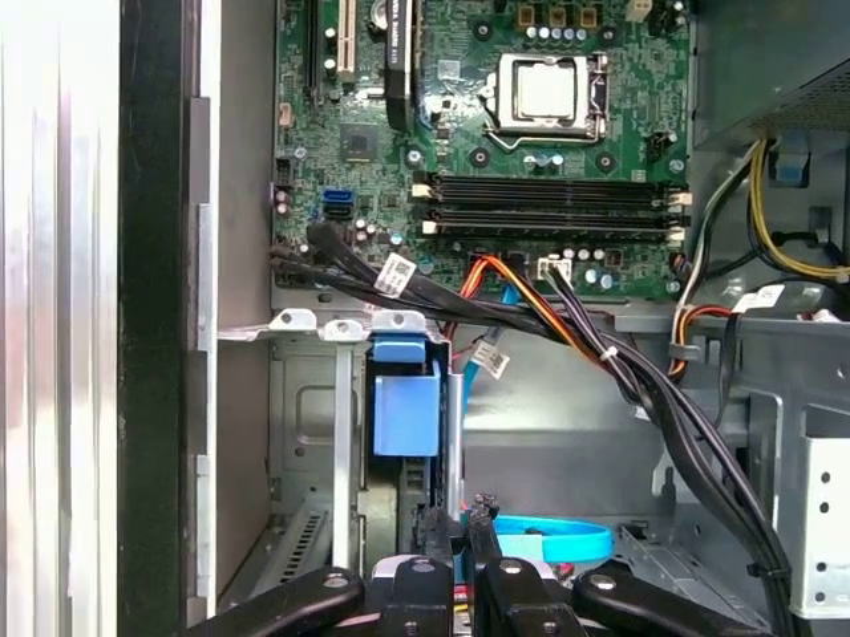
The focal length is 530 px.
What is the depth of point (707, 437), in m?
0.233
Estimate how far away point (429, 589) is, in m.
0.102
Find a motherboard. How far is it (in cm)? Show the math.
Location: (456, 132)
Opposite edges: (276, 147), (686, 150)
Apparent size = sqrt((686 - 276)**2 + (150 - 147)**2) = 410 px
Real size ~ 24.4 cm
Distance = focal length * real size / apparent size = 530 * 24.4 / 410 = 31.5 cm
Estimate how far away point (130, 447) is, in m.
0.152
